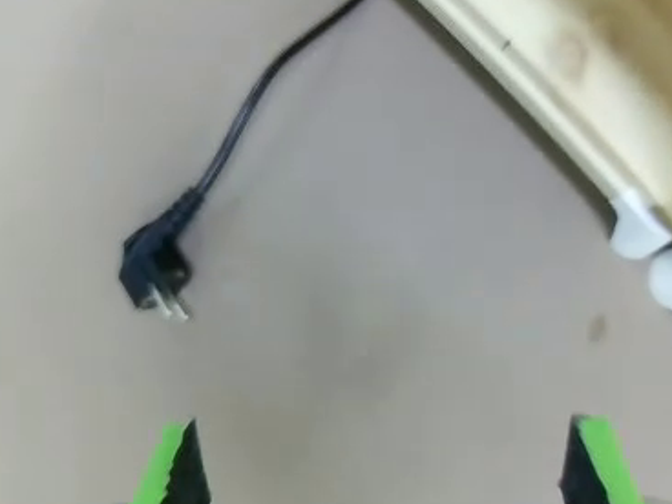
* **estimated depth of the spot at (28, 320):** 14.5 in.
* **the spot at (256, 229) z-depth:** 14.7 in.
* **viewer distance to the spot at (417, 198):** 14.8 in.
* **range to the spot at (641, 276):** 14.6 in.
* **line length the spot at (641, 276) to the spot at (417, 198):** 5.7 in.
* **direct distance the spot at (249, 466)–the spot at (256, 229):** 5.3 in.
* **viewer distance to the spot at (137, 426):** 14.3 in.
